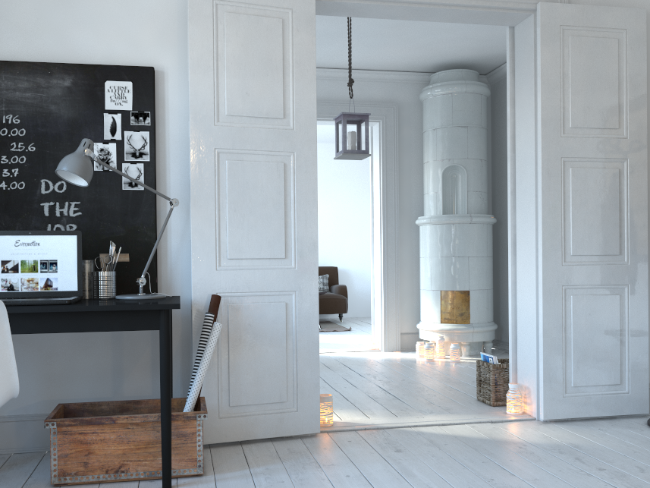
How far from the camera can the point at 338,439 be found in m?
3.46

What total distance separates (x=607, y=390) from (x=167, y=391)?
2539 millimetres

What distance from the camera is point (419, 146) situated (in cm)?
695

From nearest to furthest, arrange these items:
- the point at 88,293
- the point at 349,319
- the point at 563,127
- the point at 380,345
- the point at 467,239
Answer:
the point at 88,293
the point at 563,127
the point at 467,239
the point at 380,345
the point at 349,319

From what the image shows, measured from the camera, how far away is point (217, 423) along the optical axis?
130 inches

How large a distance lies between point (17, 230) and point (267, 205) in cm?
122

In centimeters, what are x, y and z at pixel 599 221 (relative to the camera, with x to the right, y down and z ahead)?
(155, -13, 387)

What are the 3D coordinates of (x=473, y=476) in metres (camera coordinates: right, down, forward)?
(0.63, 0.99, 2.85)

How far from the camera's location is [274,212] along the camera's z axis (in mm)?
3441

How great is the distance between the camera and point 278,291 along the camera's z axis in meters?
3.44

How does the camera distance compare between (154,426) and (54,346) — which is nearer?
(154,426)

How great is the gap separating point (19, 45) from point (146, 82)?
0.63 m

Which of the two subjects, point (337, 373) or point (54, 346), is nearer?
point (54, 346)

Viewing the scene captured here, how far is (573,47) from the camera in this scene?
12.7 feet

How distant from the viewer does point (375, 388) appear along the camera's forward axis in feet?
15.8

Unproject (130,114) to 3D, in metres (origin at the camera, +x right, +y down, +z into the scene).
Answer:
(-0.97, -0.64, 3.36)

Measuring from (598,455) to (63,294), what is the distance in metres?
2.56

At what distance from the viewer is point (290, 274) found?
346cm

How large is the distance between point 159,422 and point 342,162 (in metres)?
8.38

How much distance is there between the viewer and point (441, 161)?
6488mm

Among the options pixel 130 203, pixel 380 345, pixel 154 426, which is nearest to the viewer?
pixel 154 426

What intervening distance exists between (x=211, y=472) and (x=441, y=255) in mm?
3949

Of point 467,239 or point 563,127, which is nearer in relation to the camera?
point 563,127
